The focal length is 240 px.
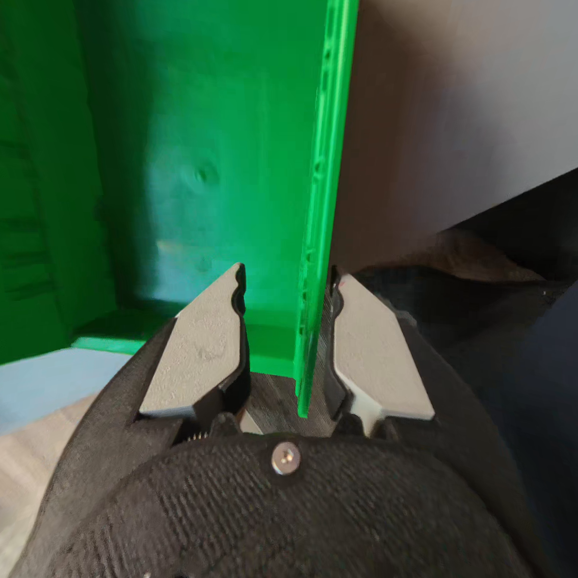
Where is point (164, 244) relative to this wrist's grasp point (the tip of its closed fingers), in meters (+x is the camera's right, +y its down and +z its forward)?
(-0.115, -0.026, 0.072)

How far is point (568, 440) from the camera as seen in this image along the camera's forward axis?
0.488 ft

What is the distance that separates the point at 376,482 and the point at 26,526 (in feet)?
10.433

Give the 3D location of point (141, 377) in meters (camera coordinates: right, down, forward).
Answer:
(-0.043, 0.026, 0.070)

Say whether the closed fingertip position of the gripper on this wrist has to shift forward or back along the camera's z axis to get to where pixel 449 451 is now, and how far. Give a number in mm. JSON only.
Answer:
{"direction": "back", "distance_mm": 98}

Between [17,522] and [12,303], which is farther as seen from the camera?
[17,522]

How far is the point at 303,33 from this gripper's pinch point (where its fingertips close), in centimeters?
16.2

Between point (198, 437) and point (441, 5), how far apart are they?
273mm

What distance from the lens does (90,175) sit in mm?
204

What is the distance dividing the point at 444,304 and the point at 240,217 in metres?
0.329

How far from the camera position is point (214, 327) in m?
0.088

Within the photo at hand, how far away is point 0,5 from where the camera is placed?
0.471 ft

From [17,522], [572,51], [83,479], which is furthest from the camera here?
[17,522]

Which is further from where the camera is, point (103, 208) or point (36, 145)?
point (103, 208)

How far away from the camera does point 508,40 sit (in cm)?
15.9

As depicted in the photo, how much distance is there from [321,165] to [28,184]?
0.202 m

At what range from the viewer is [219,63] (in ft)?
0.586

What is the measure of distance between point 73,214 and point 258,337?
180 millimetres

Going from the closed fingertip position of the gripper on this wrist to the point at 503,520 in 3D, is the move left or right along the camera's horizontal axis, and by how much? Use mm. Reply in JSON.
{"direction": "right", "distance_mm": 40}

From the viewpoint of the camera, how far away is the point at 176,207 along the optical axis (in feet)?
0.702

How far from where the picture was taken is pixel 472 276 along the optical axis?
0.864 metres

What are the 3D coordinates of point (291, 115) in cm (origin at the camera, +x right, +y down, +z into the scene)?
(0.2, -13.1, 18.3)

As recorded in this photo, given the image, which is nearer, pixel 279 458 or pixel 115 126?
pixel 279 458

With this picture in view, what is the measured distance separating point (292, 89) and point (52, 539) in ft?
0.780

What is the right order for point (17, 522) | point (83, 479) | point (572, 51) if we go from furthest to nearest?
1. point (17, 522)
2. point (572, 51)
3. point (83, 479)

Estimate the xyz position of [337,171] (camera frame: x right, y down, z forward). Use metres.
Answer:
(0.020, -0.049, 0.101)

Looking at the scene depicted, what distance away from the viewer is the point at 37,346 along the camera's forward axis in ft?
0.600
